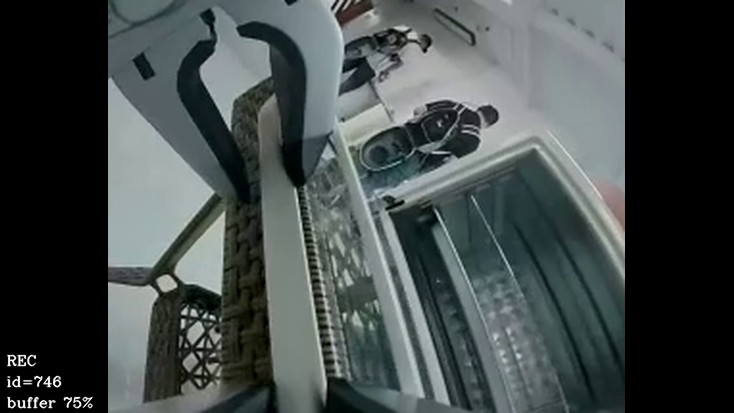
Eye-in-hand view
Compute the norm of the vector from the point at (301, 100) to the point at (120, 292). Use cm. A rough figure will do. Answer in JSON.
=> {"answer_cm": 80}
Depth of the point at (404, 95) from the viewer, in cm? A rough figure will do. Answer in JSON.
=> {"answer_cm": 449}
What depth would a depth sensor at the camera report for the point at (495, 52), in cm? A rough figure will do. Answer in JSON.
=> {"answer_cm": 414}
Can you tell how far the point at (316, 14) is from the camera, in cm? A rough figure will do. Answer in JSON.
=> {"answer_cm": 13}
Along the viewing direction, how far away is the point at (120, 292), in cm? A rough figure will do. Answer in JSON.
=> {"answer_cm": 58}
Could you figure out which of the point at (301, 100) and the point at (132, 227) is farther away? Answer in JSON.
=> {"answer": "point at (132, 227)"}
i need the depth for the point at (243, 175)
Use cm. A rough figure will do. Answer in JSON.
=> {"answer_cm": 16}
